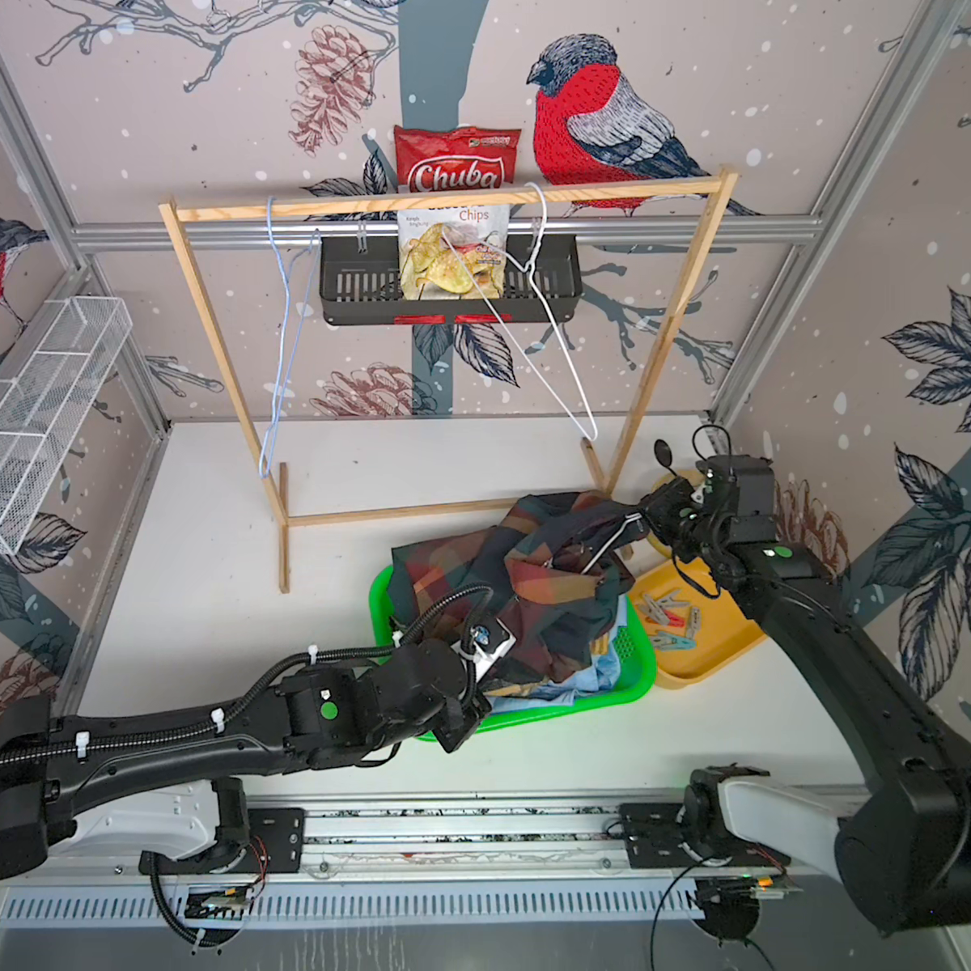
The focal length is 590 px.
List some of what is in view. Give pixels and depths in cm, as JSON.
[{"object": "long black spoon", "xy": [662, 451], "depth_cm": 107.3}, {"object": "yellow plastic tray", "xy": [693, 632], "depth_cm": 92.4}, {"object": "wooden clothes rack", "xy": [599, 495], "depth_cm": 96.6}]
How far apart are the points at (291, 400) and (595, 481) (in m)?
0.644
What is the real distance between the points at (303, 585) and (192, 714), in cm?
51.7
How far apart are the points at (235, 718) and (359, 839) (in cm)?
39.6
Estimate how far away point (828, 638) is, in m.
0.501
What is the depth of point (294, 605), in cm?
98.1
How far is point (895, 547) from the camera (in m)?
0.842
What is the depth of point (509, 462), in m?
1.165
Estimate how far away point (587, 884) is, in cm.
72.2
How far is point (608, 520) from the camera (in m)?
0.836
